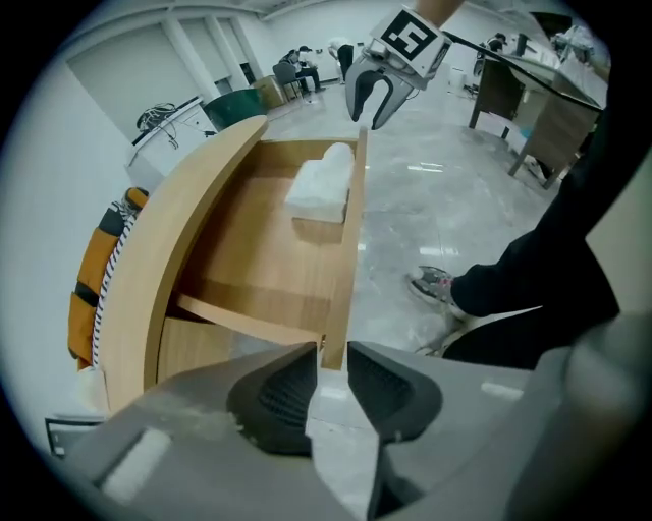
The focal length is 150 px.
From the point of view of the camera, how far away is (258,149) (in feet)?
0.873

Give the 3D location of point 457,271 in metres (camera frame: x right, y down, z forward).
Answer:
(0.444, 0.019, 0.447)

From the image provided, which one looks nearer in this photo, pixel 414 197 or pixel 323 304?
pixel 323 304

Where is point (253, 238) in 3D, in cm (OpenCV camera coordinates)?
(-12.4, -4.3, 22.9)

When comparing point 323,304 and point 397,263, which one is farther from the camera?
point 397,263

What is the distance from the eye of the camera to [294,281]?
197 mm

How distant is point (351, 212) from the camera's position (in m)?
0.150

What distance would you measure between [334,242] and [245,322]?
145 mm

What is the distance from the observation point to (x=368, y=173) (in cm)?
70.7

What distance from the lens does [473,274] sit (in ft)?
0.949

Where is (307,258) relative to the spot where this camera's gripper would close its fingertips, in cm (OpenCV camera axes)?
(-4.0, -6.2, 9.7)

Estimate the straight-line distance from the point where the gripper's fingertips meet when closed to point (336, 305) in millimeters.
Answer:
24

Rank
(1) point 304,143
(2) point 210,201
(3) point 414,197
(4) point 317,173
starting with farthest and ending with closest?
(3) point 414,197
(1) point 304,143
(4) point 317,173
(2) point 210,201

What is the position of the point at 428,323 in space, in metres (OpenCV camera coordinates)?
(0.300, 0.177, 0.410)

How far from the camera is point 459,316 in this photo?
0.381 meters

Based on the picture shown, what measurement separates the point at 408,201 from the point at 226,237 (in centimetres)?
66.5

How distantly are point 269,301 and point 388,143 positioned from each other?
111.9 cm

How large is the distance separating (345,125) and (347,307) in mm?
1515

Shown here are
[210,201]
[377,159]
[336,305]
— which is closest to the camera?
[336,305]

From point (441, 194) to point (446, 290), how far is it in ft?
1.594

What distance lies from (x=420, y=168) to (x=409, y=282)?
25.41 inches

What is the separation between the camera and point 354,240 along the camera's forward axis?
0.138 metres

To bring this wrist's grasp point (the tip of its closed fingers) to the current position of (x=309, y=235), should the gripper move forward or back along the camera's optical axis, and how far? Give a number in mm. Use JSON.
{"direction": "forward", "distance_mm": 109}

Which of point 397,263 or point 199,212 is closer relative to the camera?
point 199,212

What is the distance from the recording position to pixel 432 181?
61.6 cm

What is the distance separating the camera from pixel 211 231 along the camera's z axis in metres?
0.243

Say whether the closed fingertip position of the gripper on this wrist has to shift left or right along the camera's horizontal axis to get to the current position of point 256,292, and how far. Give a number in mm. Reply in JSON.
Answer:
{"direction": "left", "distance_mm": 108}
